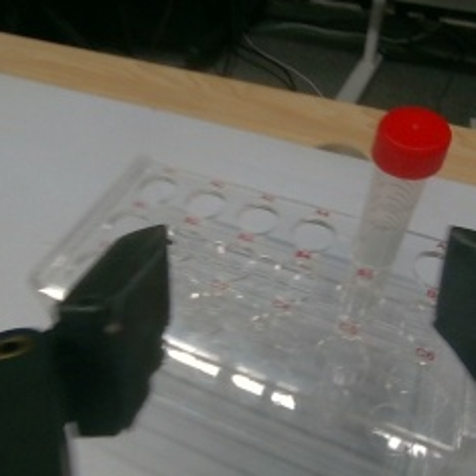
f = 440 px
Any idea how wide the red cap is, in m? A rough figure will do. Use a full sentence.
A gripper closing on the red cap needs an opening of about 0.02 metres.
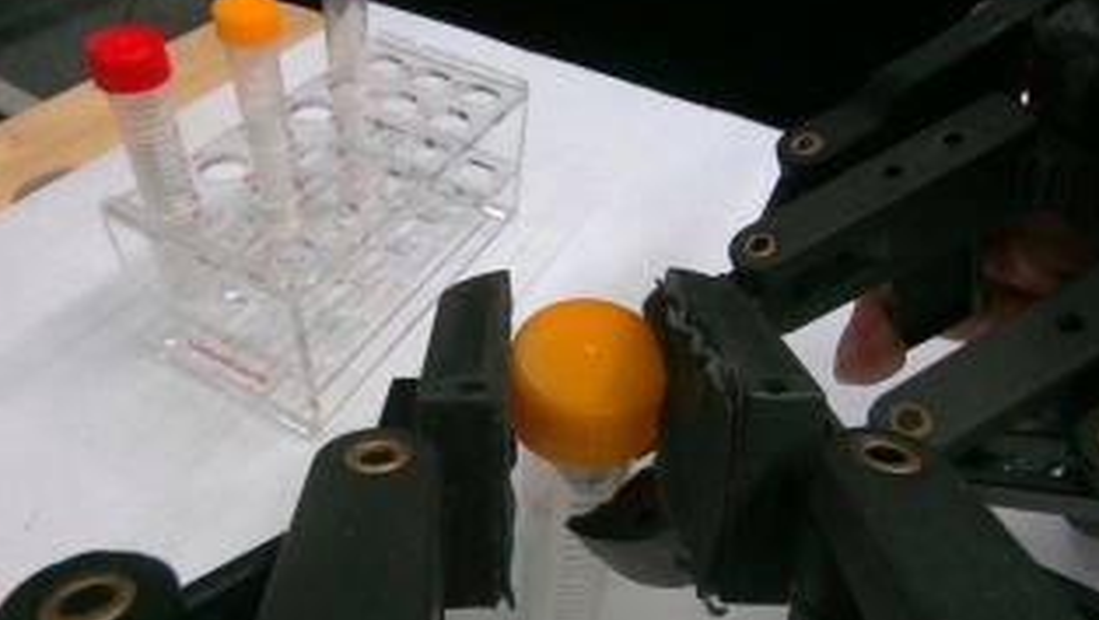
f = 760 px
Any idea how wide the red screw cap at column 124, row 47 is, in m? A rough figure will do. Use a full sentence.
A gripper closing on the red screw cap at column 124, row 47 needs an opening of about 0.02 metres.
